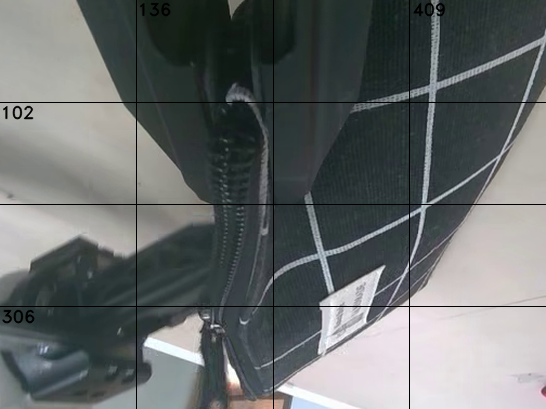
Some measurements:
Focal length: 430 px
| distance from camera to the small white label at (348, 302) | 6.2 inches. |
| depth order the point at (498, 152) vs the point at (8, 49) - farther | The point at (8, 49). |
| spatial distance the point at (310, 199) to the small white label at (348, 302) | 2.6 inches. |
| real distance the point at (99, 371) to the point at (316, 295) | 3.1 inches. |
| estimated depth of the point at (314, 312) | 5.7 inches. |
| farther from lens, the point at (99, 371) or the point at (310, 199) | The point at (99, 371). |
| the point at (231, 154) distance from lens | 2.6 inches. |
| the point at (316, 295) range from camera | 5.4 inches. |
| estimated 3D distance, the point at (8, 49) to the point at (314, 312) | 6.5 inches. |
